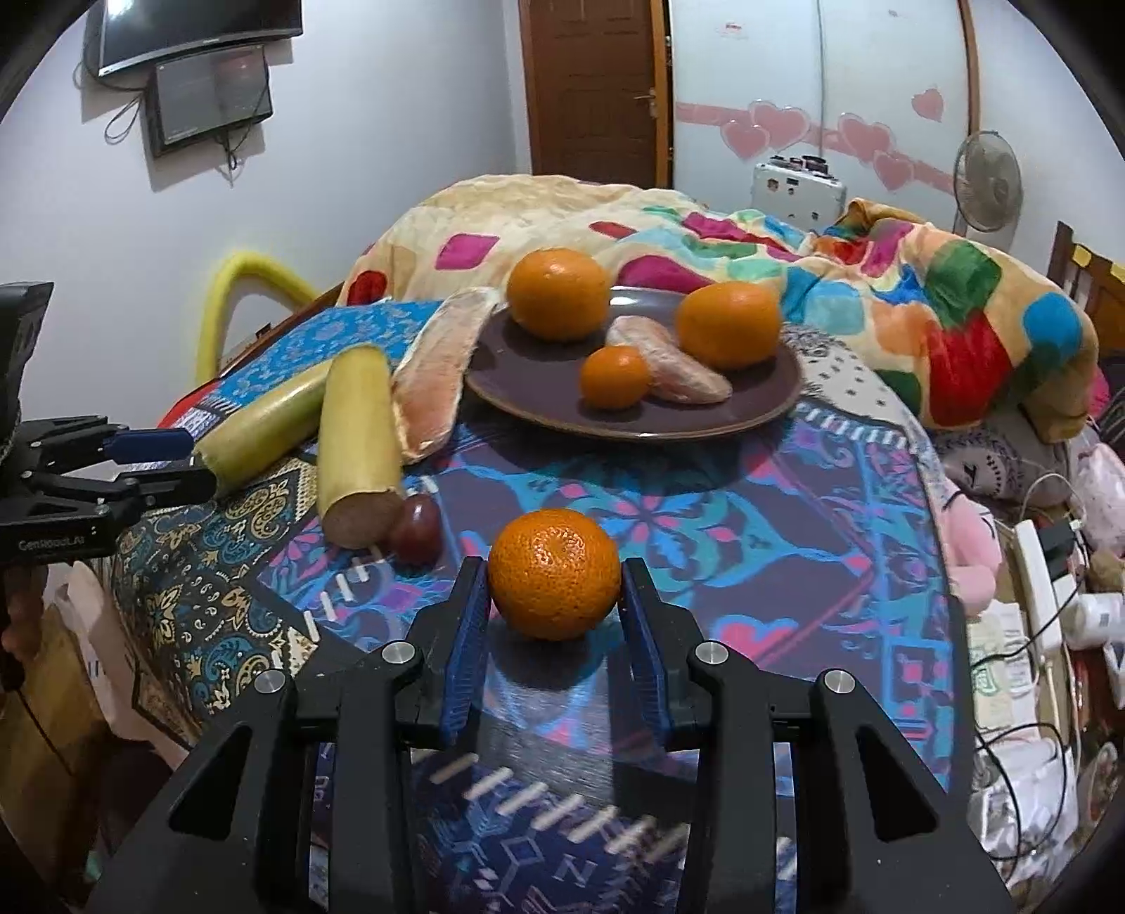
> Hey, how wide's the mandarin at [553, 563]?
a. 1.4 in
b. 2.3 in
a. 1.4 in
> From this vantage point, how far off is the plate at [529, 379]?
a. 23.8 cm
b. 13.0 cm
a. 23.8 cm
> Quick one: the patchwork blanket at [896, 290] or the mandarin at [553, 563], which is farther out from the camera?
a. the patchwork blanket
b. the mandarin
a. the patchwork blanket
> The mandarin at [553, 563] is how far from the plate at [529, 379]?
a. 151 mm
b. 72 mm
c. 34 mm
a. 151 mm
